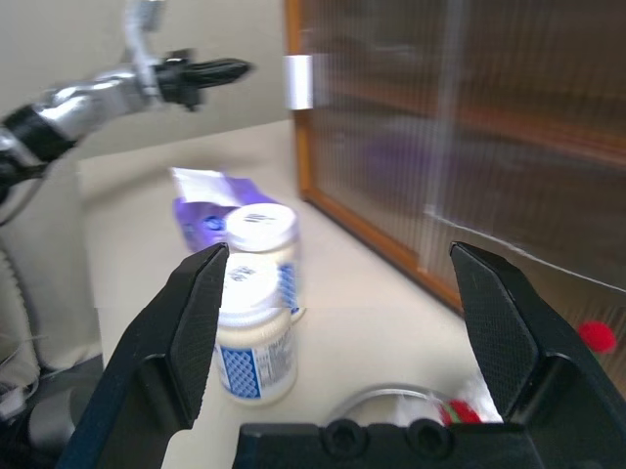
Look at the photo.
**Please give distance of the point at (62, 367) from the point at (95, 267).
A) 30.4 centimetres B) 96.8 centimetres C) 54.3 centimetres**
B

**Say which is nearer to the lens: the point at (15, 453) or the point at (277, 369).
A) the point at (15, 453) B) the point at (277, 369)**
B

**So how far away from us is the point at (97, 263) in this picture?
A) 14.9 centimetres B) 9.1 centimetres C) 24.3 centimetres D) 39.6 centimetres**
D

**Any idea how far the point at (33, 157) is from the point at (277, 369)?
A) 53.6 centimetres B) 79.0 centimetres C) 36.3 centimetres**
C

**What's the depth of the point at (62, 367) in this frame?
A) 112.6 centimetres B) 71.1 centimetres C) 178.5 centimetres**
A

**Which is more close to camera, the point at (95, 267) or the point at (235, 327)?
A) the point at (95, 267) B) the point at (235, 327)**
B

